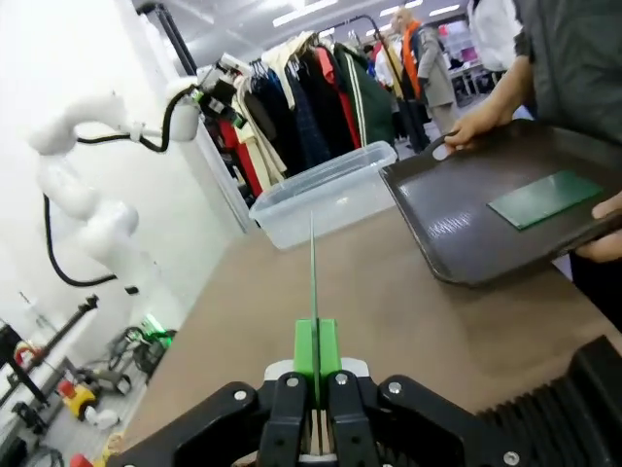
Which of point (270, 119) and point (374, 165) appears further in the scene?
point (270, 119)

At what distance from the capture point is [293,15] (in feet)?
15.008

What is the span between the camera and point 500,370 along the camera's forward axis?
0.262 m

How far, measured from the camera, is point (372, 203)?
0.696m

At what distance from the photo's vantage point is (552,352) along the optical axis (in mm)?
245

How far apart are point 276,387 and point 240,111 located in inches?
76.31

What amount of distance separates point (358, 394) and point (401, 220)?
22.13 inches

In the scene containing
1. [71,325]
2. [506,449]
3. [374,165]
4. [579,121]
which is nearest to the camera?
[506,449]

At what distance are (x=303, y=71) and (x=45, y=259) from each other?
199.7 centimetres

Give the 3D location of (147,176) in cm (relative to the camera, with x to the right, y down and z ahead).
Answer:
(-95.5, -37.6, 185.9)

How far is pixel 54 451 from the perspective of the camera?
563mm

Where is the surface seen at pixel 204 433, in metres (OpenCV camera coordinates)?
(-0.029, 0.052, 0.083)

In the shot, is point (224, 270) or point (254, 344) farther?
point (224, 270)

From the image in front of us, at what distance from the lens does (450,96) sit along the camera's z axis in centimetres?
279.5

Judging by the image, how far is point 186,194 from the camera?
6.217 feet

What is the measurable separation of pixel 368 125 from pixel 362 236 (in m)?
1.206

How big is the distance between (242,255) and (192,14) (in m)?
3.394

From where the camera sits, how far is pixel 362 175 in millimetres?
655

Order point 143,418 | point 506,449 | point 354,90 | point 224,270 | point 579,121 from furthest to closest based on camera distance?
point 354,90
point 224,270
point 143,418
point 579,121
point 506,449

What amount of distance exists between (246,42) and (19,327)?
539.1 cm

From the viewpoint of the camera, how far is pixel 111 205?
2.792 feet

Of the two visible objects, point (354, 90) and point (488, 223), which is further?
point (354, 90)

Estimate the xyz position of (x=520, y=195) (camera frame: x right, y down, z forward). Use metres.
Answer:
(0.242, -0.054, 0.355)
